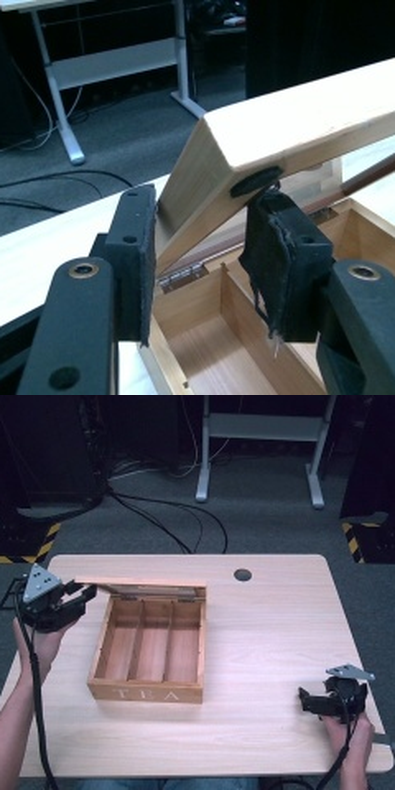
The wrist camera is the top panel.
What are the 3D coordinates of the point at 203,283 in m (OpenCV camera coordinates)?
(0.004, 0.070, 0.291)

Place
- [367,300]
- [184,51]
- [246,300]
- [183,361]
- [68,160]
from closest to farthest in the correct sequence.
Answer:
[367,300] → [246,300] → [183,361] → [68,160] → [184,51]

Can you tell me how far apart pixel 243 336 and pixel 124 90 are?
2387 mm

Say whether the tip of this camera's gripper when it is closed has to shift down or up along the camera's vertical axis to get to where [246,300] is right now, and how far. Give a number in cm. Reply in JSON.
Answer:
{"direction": "down", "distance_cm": 7.1}

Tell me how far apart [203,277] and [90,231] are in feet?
0.665

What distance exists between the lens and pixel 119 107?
2.335 metres

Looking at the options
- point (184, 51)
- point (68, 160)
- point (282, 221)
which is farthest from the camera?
point (184, 51)

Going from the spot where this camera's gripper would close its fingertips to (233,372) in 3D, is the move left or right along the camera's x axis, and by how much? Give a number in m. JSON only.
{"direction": "right", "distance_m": 0.027}

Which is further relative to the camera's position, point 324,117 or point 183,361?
point 183,361

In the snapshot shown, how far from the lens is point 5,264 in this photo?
392mm

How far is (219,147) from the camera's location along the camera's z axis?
0.240ft

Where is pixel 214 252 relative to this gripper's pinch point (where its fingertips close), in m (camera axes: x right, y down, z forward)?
(0.013, 0.038, 0.183)

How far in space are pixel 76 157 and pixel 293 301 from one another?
1.831 meters

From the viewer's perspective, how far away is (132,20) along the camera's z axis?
194.0cm

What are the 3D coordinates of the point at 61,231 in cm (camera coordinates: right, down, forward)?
(-17.0, 4.2, 43.4)

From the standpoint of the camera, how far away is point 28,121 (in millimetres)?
1827

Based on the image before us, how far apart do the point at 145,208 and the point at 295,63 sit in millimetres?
1687

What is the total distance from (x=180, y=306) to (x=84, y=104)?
2254mm

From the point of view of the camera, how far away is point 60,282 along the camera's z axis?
0.213 ft

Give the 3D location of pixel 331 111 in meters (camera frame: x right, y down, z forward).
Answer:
(0.029, -0.019, 0.081)

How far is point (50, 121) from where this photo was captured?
207.0 cm

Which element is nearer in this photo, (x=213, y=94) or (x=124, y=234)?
(x=124, y=234)

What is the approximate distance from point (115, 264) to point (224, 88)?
2.603 metres

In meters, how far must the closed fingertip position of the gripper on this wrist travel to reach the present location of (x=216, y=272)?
0.185

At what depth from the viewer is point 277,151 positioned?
74mm

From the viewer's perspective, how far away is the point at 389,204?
17.80 inches

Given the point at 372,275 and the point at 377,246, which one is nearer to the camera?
the point at 372,275
